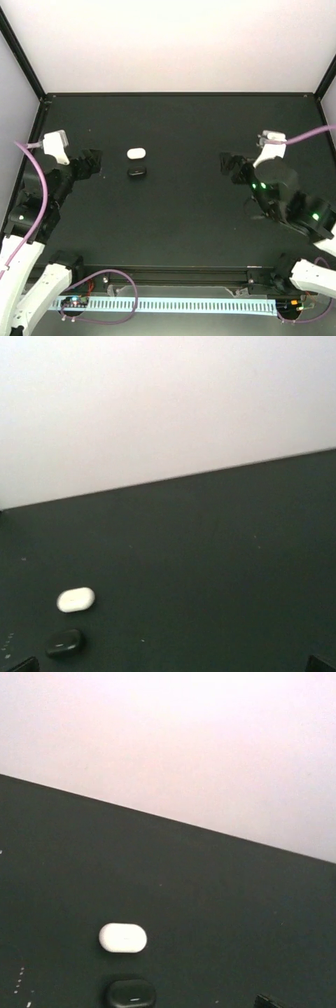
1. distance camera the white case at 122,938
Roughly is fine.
about 404 mm
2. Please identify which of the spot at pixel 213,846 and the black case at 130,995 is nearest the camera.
the black case at 130,995
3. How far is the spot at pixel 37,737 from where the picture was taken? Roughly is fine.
about 539 mm
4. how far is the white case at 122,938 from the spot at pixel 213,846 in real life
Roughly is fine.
about 343 mm
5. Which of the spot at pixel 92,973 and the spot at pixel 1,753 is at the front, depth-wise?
the spot at pixel 92,973
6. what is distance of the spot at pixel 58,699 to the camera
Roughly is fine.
about 499 mm
